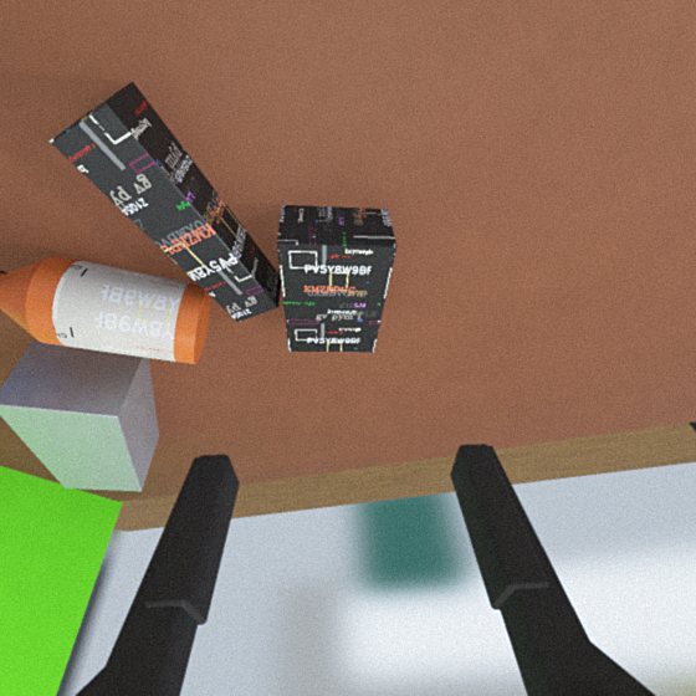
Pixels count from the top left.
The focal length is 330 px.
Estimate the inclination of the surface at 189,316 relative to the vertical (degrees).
around 31°
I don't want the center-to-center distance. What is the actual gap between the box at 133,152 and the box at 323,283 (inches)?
around 0.2 in
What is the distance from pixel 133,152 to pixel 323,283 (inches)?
around 5.1 in
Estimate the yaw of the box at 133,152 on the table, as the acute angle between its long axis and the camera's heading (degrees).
around 21°
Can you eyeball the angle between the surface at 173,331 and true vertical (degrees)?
around 54°
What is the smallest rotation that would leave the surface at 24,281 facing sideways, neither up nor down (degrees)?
around 18°
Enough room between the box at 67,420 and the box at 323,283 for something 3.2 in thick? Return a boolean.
true
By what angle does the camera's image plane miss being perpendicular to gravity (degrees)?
around 51°
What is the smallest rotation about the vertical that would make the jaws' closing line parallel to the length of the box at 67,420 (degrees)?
around 69°
